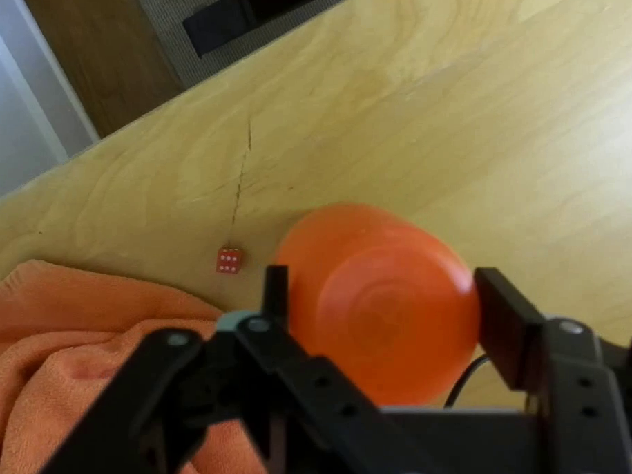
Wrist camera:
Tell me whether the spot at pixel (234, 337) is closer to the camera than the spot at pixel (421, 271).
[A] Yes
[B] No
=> [A]
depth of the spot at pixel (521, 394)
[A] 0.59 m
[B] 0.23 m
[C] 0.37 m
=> [C]
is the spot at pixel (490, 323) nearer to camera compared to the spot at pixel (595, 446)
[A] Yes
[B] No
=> [B]
